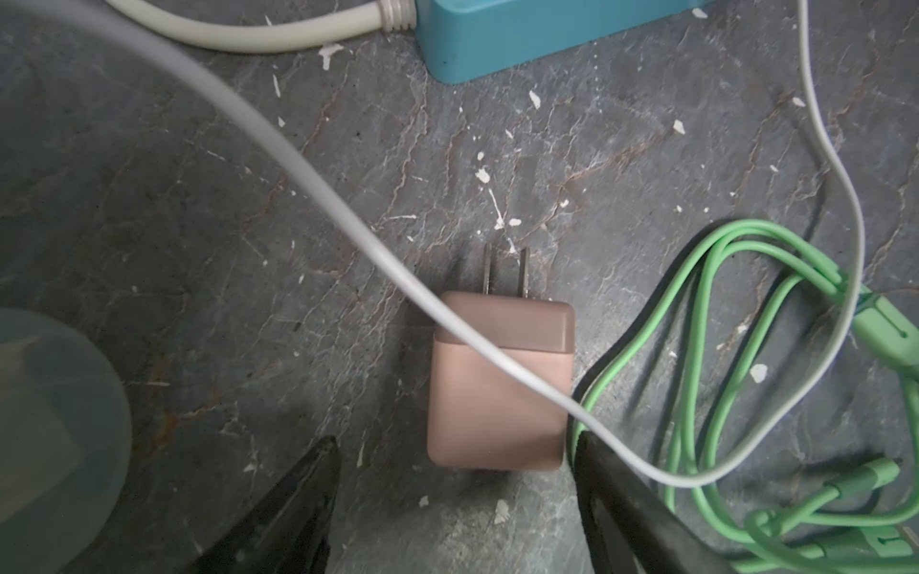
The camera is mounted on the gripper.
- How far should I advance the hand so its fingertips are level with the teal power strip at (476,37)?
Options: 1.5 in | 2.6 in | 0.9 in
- 2.6 in
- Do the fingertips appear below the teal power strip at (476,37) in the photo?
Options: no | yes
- yes
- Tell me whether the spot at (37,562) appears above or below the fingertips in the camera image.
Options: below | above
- below
